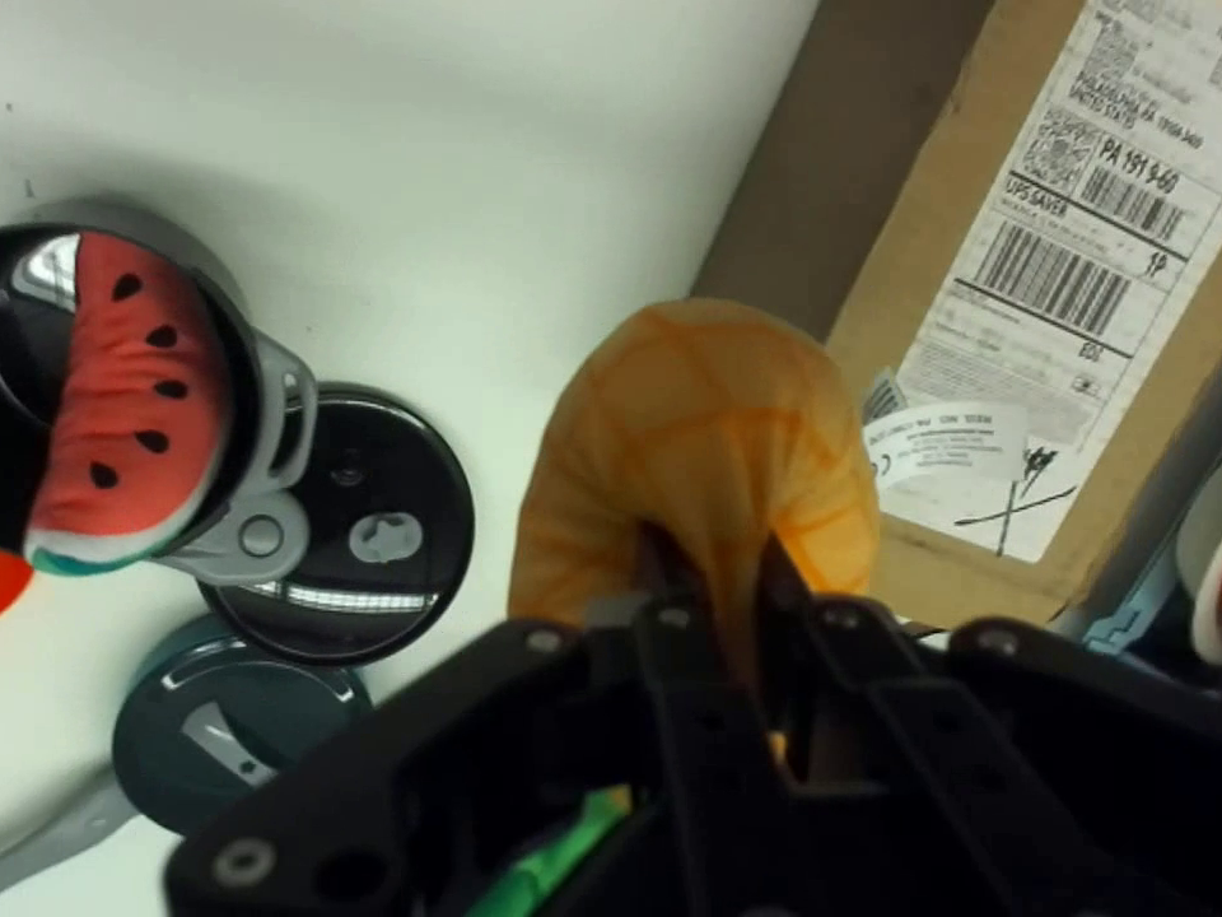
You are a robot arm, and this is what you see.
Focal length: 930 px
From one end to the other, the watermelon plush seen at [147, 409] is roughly 10.5cm.
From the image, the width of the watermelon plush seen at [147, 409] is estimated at 5.5cm.
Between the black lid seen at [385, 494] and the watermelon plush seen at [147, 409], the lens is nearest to the watermelon plush.
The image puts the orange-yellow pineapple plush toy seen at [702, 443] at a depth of 15.9cm.
